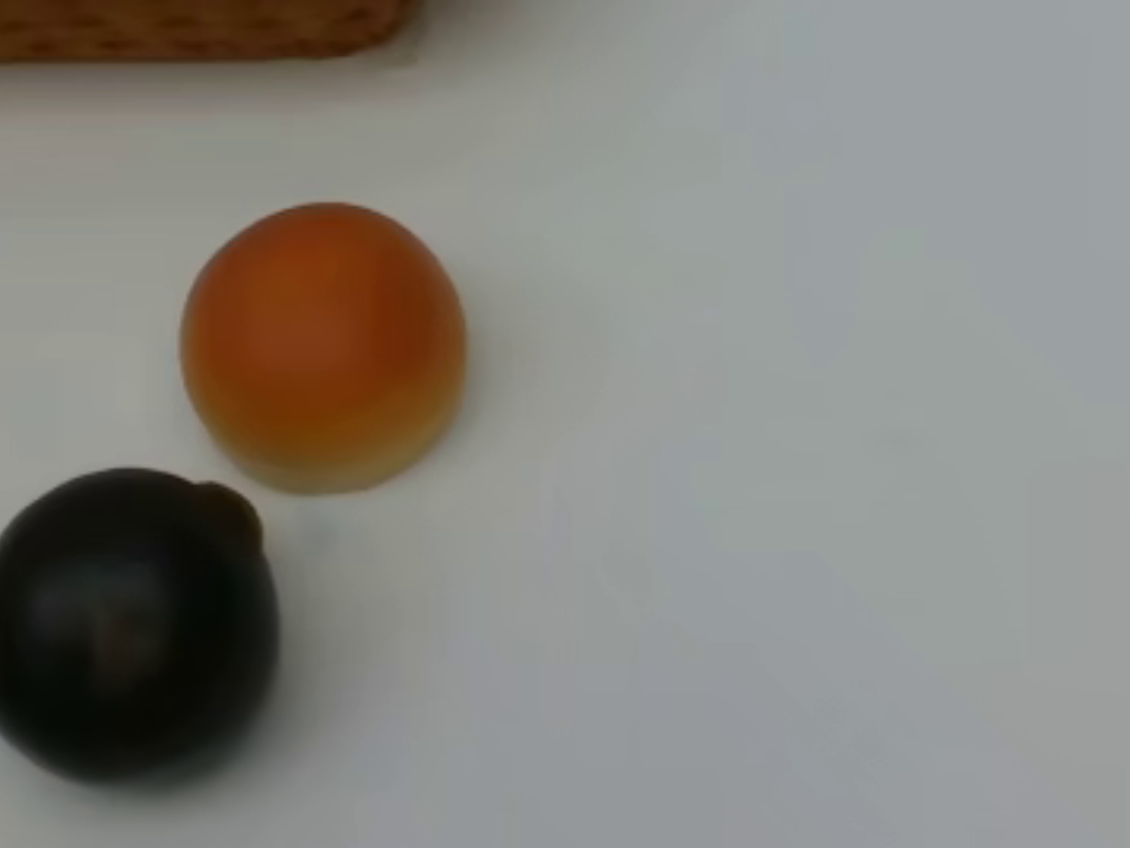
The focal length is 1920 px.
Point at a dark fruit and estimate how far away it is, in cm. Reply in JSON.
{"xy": [121, 628], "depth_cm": 37.0}
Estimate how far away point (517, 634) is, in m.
0.424
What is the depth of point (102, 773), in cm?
37.6
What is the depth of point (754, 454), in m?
0.453
